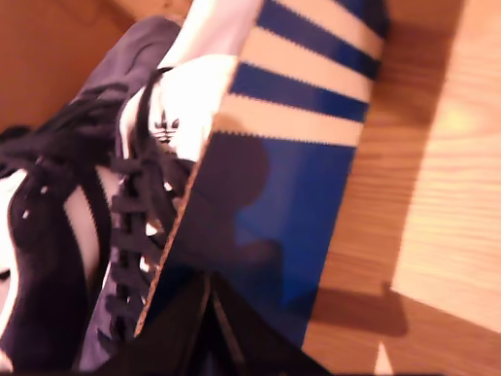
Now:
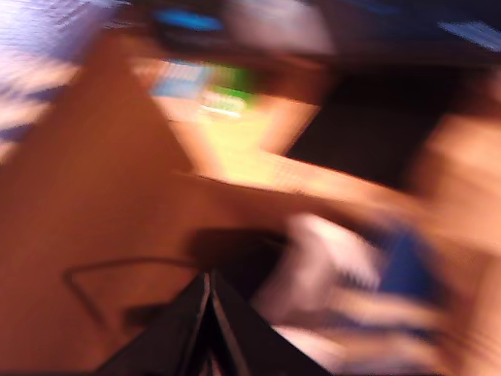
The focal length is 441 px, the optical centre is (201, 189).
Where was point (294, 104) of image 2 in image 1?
out of view
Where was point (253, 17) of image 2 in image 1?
out of view
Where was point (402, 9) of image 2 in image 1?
out of view
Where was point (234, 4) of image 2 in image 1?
out of view
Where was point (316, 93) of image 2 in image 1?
out of view
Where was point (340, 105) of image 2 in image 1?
out of view
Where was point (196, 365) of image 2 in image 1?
on the gripper
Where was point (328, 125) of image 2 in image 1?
out of view
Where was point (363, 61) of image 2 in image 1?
out of view
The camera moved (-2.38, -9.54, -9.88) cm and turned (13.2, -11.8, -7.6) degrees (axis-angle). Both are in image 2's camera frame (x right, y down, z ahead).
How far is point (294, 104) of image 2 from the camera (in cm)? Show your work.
Match in image 1: out of view, so can't triangulate
Depth: about 60.7 cm
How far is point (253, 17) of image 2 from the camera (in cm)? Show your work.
Match in image 1: out of view, so can't triangulate
Depth: about 43.5 cm
